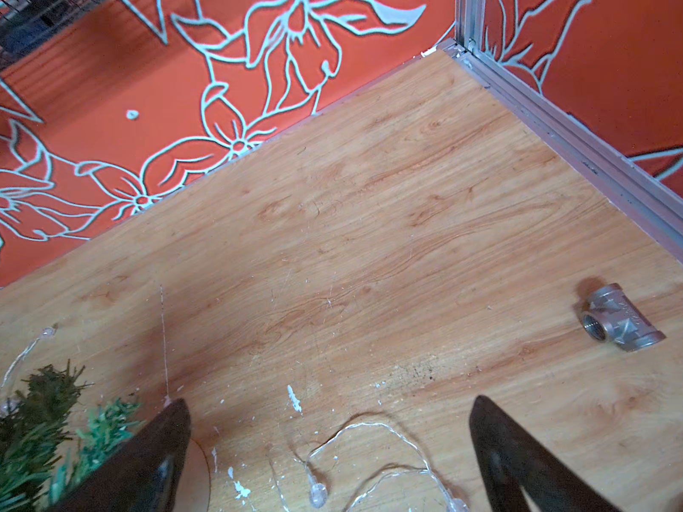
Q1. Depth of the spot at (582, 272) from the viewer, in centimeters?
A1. The spot at (582, 272) sits about 28.0 cm away.

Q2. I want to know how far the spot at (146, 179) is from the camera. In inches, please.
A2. About 21.7 in from the camera.

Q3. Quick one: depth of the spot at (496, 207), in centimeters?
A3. Around 33.6 cm.

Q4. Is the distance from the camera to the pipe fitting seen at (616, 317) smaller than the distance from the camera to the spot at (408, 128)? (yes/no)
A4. yes

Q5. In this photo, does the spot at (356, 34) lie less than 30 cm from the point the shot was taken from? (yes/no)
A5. no

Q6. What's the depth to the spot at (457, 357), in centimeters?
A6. Close to 27.9 cm.

